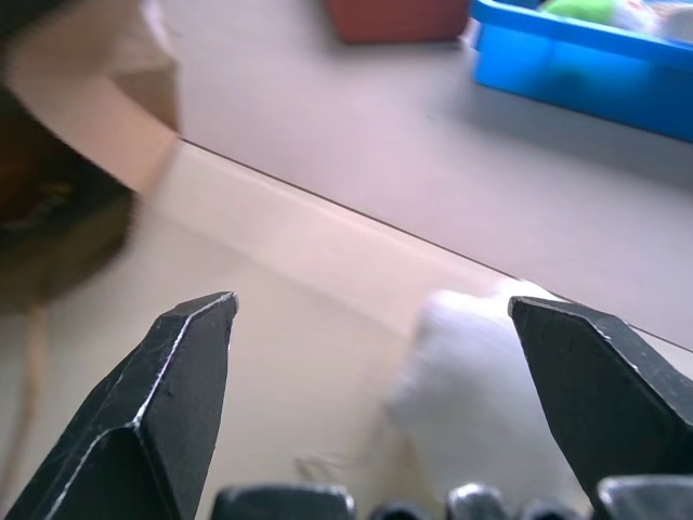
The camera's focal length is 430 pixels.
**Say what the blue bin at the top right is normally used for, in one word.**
Storage

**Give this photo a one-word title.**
Reaching

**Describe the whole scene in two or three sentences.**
Two black gripper fingers reach in from the bottom corners over what looks like an open cardboard box, with a blurry white object near the right finger. Beyond the box is a plain greyish surface holding a blue bin with a few items in it and part of a reddish-brown object. A brown flap and a dark area fill the left side, and much of the picture is blurred.

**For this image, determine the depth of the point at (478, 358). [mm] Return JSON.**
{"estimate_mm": 118}

